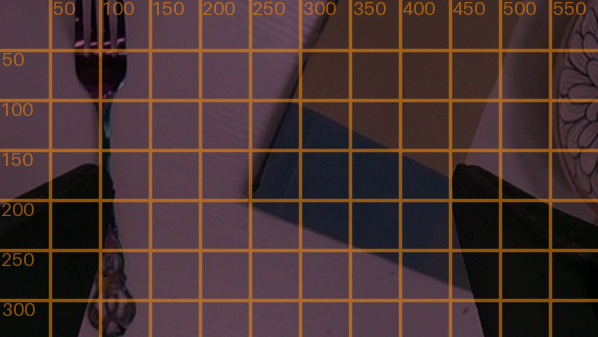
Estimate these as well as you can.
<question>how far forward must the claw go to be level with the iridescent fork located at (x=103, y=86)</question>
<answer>I'd say 12.3 centimetres.</answer>
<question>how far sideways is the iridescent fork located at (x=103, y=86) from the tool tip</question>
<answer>My estimate is 10.0 centimetres to the left.</answer>
